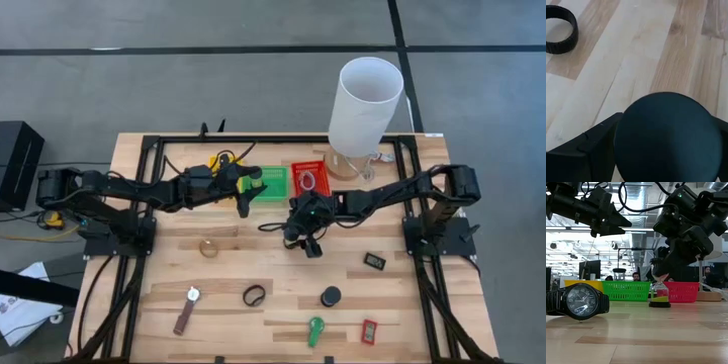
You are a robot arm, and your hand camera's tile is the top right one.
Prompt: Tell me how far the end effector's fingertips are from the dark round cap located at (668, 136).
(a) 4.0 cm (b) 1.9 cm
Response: (a) 4.0 cm

